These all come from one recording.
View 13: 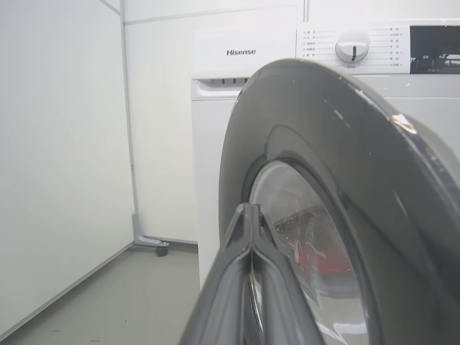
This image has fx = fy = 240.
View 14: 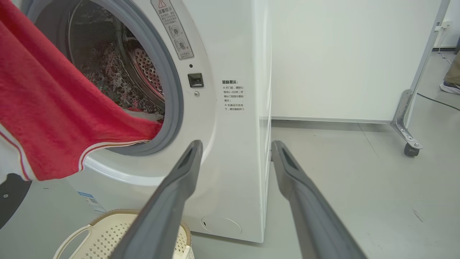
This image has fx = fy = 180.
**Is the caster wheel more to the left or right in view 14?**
right

